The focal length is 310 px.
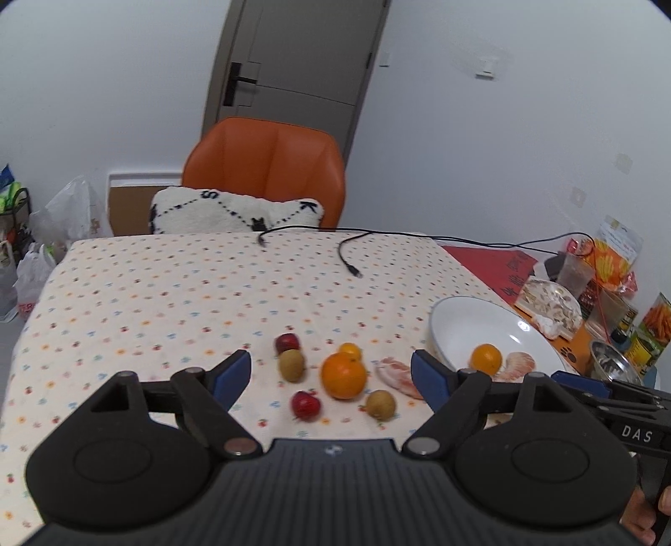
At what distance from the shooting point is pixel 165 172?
1387 millimetres

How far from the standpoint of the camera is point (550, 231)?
0.826 m

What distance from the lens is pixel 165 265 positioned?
0.371 m

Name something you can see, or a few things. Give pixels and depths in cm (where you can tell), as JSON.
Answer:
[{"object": "white pillow", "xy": [235, 214], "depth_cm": 78.3}, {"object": "orange chair", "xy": [269, 168], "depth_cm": 88.9}, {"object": "metal bowl", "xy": [612, 366]}]

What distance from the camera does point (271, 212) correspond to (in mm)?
824

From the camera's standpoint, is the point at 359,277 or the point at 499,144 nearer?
the point at 359,277

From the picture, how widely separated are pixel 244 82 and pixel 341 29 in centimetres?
63.3

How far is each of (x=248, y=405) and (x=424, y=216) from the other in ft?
4.124

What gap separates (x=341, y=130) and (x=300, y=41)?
0.599 meters

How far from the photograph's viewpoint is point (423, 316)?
1.354 feet

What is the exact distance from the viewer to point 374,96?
155.9cm

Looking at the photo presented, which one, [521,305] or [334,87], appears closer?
[521,305]

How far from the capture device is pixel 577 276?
50.7cm

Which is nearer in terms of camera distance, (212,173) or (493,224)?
(212,173)

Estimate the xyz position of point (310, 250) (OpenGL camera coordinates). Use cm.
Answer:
(-3.7, 4.9, -50.4)

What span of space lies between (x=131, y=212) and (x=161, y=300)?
1359 millimetres

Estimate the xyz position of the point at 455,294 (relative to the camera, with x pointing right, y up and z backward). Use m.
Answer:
(0.205, -0.023, -0.498)

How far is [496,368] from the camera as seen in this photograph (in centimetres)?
30.0
